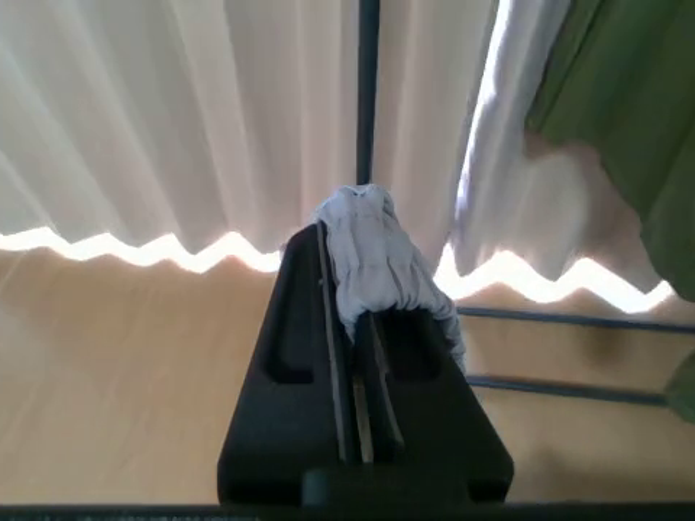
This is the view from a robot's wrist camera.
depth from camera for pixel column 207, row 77 77.7 cm or so.
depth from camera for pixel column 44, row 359 102.6 cm or so.
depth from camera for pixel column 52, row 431 91.8 cm or so.
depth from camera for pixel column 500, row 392 97.7 cm or so.
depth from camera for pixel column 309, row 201 102.0 cm or so.
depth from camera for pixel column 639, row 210 70.6 cm or so.
